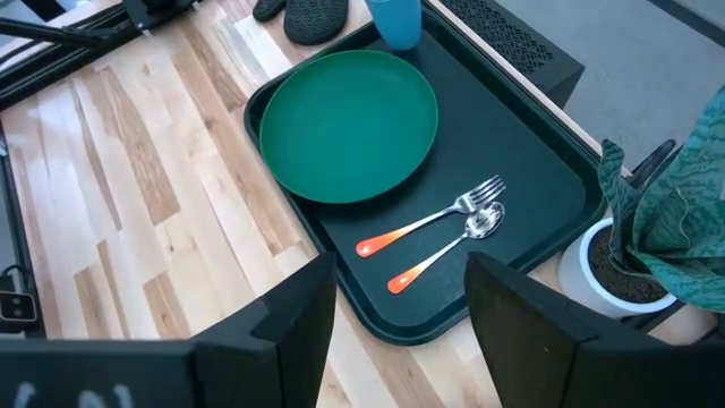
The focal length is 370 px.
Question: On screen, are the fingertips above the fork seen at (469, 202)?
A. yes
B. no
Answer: B. no

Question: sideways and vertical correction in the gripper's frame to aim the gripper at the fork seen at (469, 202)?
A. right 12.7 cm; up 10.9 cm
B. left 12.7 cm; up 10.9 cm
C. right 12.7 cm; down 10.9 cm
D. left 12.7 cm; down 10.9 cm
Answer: C. right 12.7 cm; down 10.9 cm

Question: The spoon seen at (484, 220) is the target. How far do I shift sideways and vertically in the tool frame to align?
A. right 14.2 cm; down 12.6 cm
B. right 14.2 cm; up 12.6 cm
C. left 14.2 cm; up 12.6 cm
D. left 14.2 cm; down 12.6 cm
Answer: A. right 14.2 cm; down 12.6 cm

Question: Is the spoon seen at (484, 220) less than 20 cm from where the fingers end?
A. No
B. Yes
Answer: A. No

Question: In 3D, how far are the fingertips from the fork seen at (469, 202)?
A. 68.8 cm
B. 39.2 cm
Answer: B. 39.2 cm

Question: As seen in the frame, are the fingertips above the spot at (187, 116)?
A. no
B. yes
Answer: A. no

